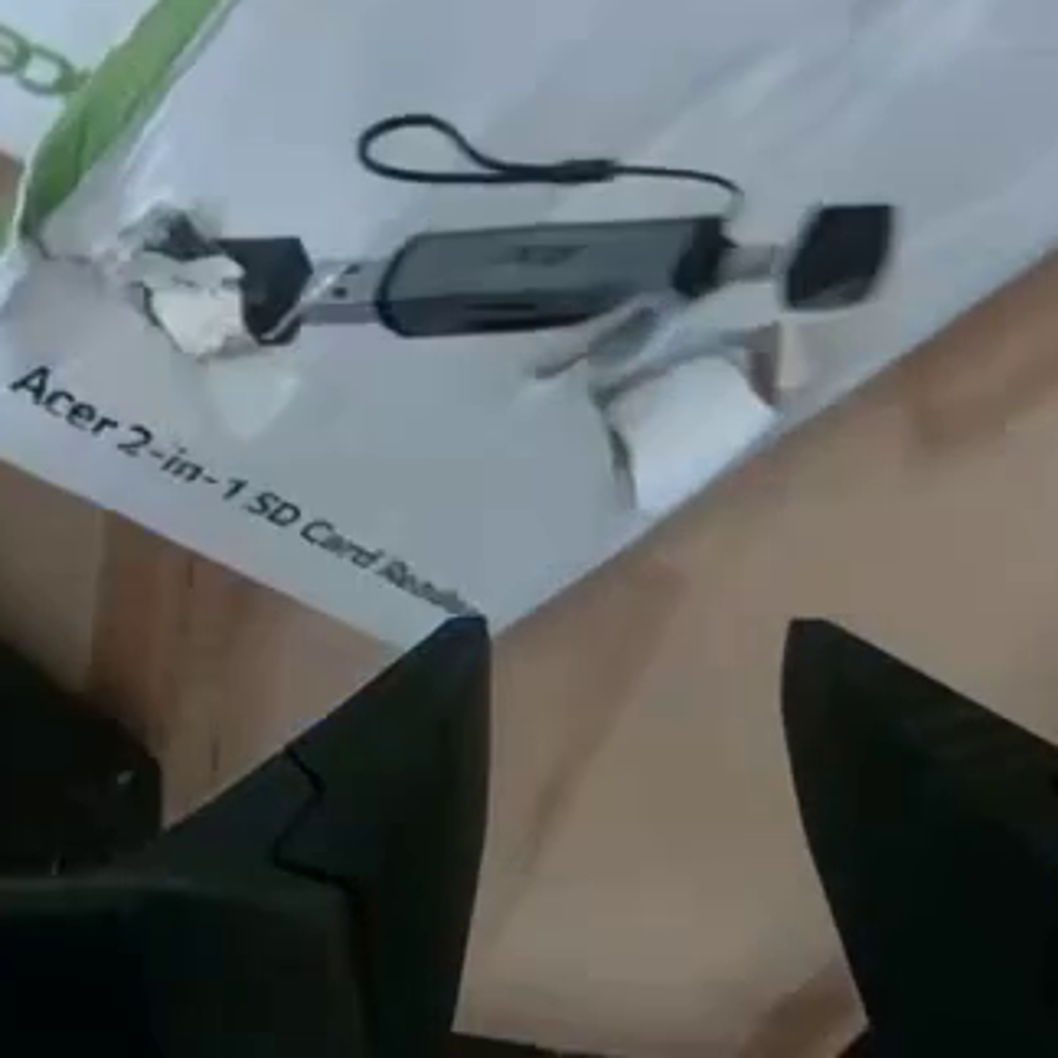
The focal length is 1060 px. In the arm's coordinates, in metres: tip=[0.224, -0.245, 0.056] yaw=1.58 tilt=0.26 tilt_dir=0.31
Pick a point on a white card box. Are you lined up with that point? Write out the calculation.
White card box: at (569, 246)
Spot straight below the gripper: (586, 407)
Offset right in the picture ≈ -0.003 m
Offset up in the picture ≈ 0.027 m
Picture right, in the arm's axes = (cos(yaw), sin(yaw)) = (cos(1.58), sin(1.58)) = (-0.009, 1.000)
Picture up, in the arm's axes = (-sin(yaw), cos(yaw)) = (-1.000, -0.009)
Move = offset right × picture right + offset up × picture up = -0.003 × (-0.009, 1.000) + 0.027 × (-1.000, -0.009) = (-0.027, -0.003) m
New position = tip + move = (0.224, -0.245) + (-0.027, -0.003) = (0.197, -0.248) m
Distance to move = √((-0.027)² + (-0.003)²) = 0.027 m
Lined up (within 0.02 m)? 0.027 ≥ 0.02, so no
